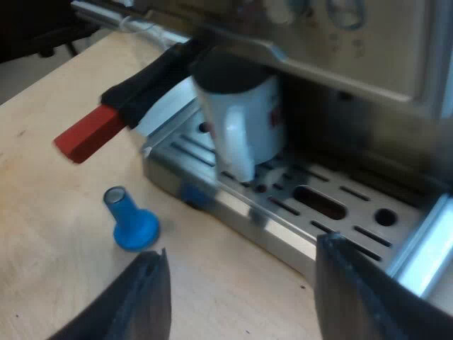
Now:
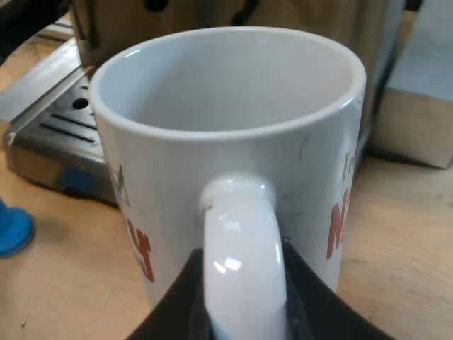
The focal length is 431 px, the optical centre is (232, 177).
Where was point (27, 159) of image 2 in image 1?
[158, 172]
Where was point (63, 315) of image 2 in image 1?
[174, 312]
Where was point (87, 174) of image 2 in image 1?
[204, 194]
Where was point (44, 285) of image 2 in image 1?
hidden
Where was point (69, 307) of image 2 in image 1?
[179, 306]
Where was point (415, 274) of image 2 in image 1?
out of view
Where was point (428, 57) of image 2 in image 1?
out of view
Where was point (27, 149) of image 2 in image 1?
[159, 164]
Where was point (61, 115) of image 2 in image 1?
[188, 136]
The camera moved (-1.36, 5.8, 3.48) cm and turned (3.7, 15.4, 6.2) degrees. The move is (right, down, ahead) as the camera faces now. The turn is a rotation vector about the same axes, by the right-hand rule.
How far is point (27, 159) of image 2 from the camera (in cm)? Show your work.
In image 1: (158, 172)
Lens distortion: small
Corrected for the turn = (158, 172) rotated by (-3.7, -15.4, -6.2) degrees = (31, 216)
Disparity in y = 216 - 159 = 57 px
Pixels from centre = 216 - 177 = 39 px
Depth = (focal length * move down - pixels from centre * move ahead) / disparity = (431 * 5.8 - 39 * 3.48) / 57 = (2499.8 - 135.72) / 57 = 2364.08 / 57 = 41.5 cm
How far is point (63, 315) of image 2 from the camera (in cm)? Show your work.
In image 1: (174, 312)
Lens distortion: small
Corrected for the turn = (174, 312) rotated by (-3.7, -15.4, -6.2) degrees = (64, 367)
Disparity in y = 367 - 315 = 52 px
Pixels from centre = 367 - 177 = 190 px
Depth = (focal length * move down - pixels from centre * move ahead) / disparity = (431 * 5.8 - 190 * 3.48) / 52 = (2499.8 - 661.2) / 52 = 1838.6 / 52 = 35.4 cm
